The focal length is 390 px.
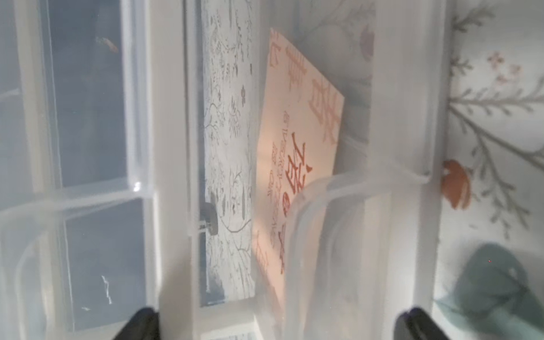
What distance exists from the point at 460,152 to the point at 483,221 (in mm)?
15

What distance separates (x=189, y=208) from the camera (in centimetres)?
8.9

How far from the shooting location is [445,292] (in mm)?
105

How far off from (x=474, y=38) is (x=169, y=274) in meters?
0.085

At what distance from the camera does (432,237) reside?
10.5 centimetres

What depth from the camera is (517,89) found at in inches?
2.99

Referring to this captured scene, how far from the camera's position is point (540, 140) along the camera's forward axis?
7.3 centimetres

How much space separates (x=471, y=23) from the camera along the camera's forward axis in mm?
84

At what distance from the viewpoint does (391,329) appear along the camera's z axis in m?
0.125

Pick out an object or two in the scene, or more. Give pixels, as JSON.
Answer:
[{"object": "clear drawer", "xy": [438, 7]}, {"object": "pale peach postcard", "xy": [297, 140]}]

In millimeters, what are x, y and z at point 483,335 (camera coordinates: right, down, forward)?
(49, 35, 94)

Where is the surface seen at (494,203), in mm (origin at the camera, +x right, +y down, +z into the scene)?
(49, 6, 86)

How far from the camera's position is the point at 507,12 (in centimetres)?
7.5
